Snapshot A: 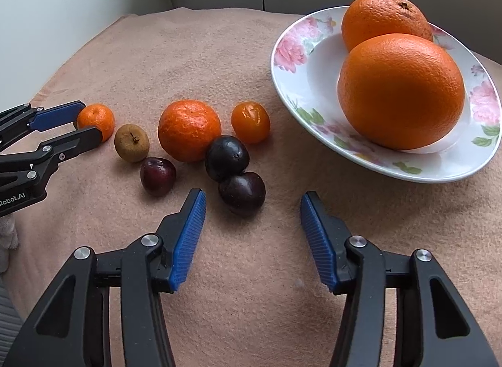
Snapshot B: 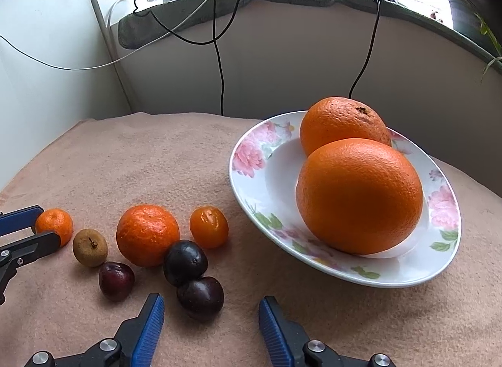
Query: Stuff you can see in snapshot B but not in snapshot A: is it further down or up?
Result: Up.
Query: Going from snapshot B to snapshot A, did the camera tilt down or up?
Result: Down.
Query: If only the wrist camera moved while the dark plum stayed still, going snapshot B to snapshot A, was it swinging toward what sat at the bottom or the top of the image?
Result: The bottom.
